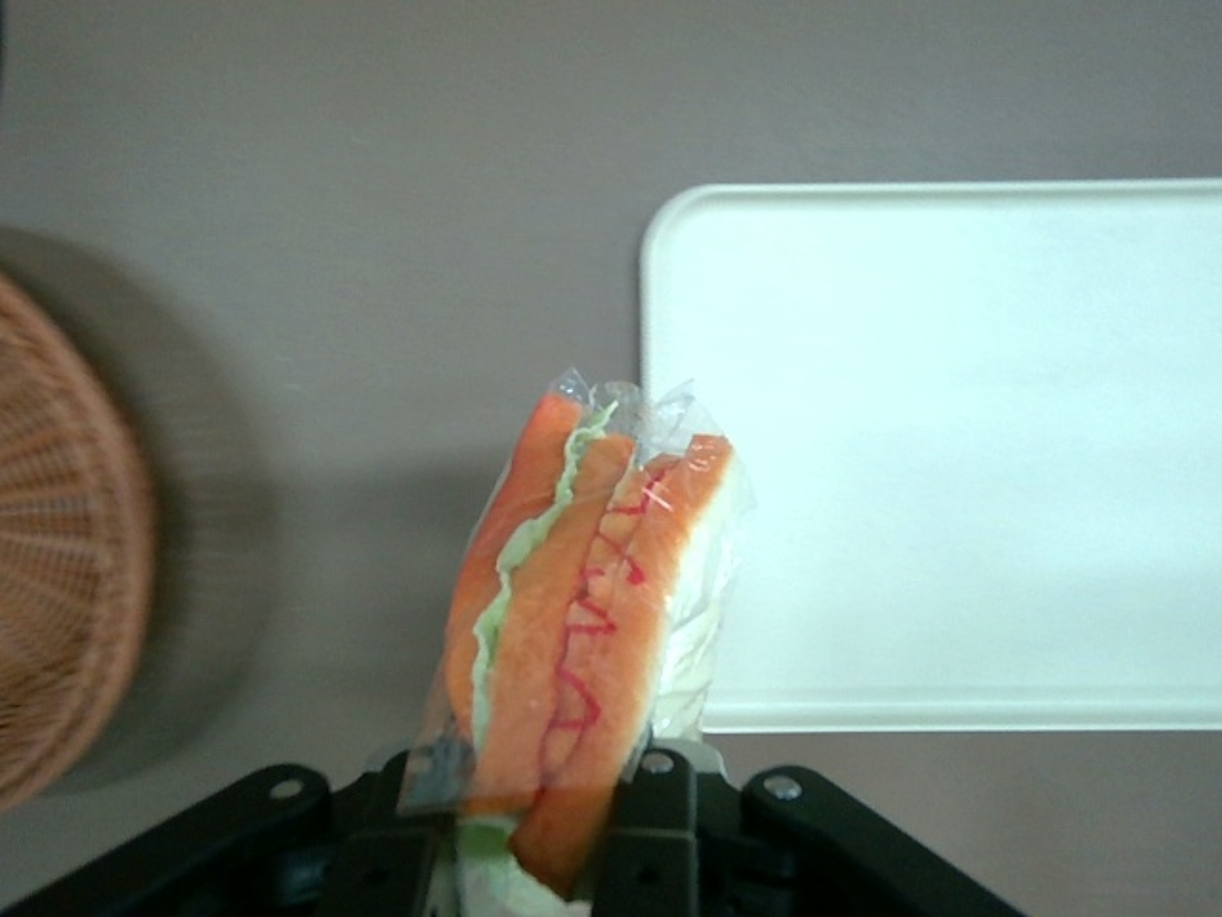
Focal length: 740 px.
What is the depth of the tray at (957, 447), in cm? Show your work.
True size ≈ 27.0 cm
Edge pixels: (930, 183), (933, 729)
Size in pixels = √((933 − 930)² + (729 − 183)²) = 546 px
Distance from the camera = focal length × true size ÷ size in pixels = 740 × 27.0 ÷ 546 = 36.6 cm
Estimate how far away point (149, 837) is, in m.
0.099
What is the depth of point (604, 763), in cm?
10.9
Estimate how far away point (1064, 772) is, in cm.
38.4
